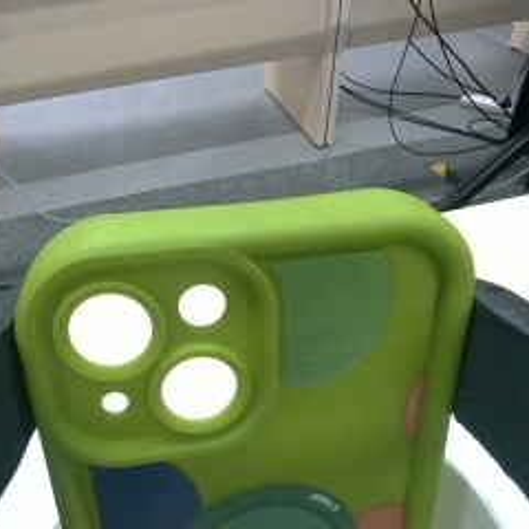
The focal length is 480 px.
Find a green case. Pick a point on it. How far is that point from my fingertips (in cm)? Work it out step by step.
Where the fingertips would meet: at (242, 296), depth ~ 11.4 cm
Green case: at (239, 331), depth ~ 8.0 cm
Forward = object depth - fingertip depth = 8.0 - 11.4 = -3.4 cm
Right of the fingertips ~ -0.3 cm
Down from the fingertips ~ 0.4 cm
Distance = sqrt(forward**2 + right**2 + down**2) = sqrt((-3.4)**2 + (-0.3)**2 + 0.4**2) = 3.4 cm
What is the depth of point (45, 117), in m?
2.064
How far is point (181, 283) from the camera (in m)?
0.076
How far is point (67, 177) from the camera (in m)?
1.693
